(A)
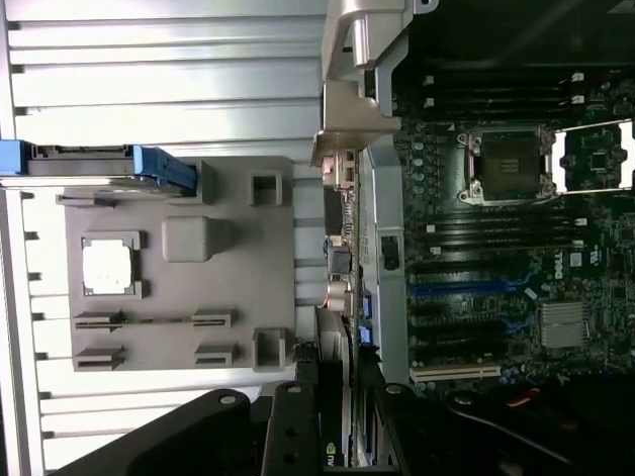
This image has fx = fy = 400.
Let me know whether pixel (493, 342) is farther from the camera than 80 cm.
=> No
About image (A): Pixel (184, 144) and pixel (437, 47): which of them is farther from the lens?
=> Pixel (184, 144)
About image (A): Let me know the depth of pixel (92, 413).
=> 39.4 cm
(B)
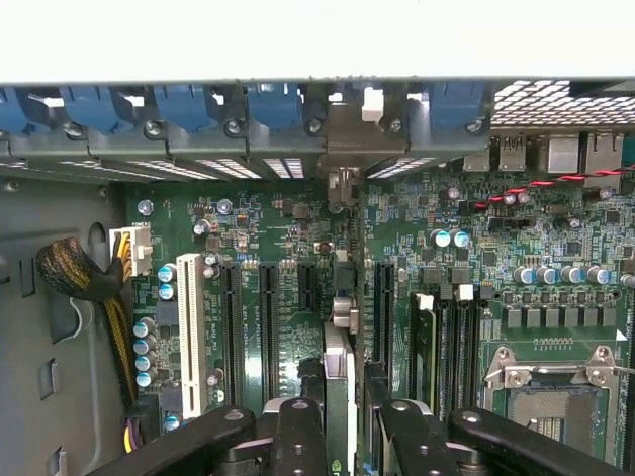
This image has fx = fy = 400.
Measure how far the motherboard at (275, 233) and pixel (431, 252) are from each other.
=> 8.4 cm
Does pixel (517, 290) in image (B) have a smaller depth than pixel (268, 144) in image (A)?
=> Yes
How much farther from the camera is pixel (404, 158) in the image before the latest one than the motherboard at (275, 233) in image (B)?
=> 16.8 cm
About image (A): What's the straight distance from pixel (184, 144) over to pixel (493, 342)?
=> 36.3 cm
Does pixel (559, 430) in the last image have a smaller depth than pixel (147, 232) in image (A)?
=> Yes
